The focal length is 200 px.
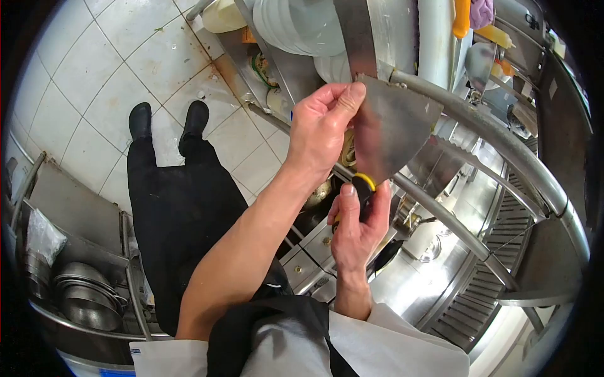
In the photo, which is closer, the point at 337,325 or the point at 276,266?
the point at 337,325

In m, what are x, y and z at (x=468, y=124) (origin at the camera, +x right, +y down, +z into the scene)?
(0.154, -0.055, 0.126)

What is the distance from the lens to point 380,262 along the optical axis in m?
1.671

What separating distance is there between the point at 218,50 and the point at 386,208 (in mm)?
926

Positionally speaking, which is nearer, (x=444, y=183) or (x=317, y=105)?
(x=317, y=105)

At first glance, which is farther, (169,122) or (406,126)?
(169,122)

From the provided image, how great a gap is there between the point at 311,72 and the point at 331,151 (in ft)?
1.252

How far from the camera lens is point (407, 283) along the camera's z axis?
5.873ft

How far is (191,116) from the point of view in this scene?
0.752 m

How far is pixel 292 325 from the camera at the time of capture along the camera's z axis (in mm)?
208

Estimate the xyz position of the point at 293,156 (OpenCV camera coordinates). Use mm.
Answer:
(-10, -27, 200)

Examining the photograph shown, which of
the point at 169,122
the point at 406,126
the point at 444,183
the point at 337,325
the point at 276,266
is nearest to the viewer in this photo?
the point at 406,126

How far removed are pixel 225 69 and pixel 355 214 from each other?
3.015 feet

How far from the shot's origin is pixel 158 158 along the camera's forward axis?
760 mm

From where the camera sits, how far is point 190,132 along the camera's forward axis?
75.7cm

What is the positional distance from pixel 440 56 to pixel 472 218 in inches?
106.85

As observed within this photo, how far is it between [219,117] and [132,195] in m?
0.636

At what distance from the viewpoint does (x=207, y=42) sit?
0.624 meters

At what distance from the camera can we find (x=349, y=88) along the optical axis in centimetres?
18.6

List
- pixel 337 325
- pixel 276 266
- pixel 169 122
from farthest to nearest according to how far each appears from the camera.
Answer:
pixel 169 122
pixel 276 266
pixel 337 325

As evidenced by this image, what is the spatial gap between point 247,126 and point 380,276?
183.8 centimetres

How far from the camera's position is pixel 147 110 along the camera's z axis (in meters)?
0.586

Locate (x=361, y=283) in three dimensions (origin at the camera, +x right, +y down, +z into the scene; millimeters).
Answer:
(84, 147, 248)
